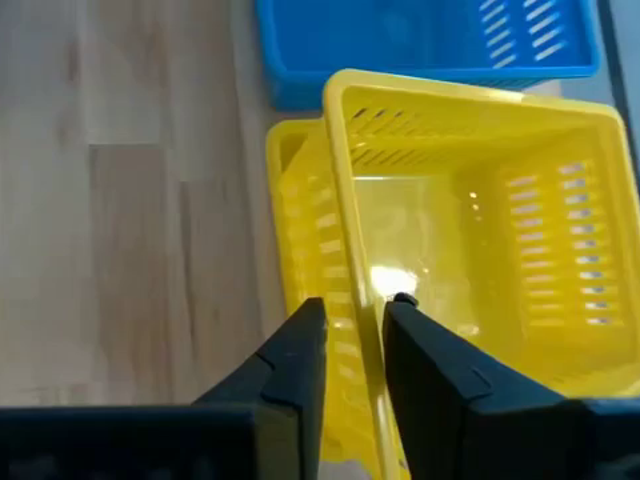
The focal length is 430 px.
What depth does the camera see the top yellow basket at (483, 228) at (m)? Tell me briefly.
Close to 0.231 m.
the spot at pixel (147, 84) or the spot at pixel (563, 384) nearer to camera
Tell me briefly.
The spot at pixel (563, 384), I think.
Along the viewing direction, how far away is the spot at pixel (240, 294) (m)? Tell me briefly.
About 0.239 m.
Length of the straight line joining the spot at pixel (240, 294) and the top yellow basket at (483, 228) (m)? Tell me briefly.
About 0.135 m.
How far away does the spot at pixel (148, 280) sit from the point where this was shot (m)? Tell me briefly.
About 0.224 m.
i need the depth for the spot at pixel (74, 351)
Measure in m. Tell me briefly.
Estimated at 0.210 m.
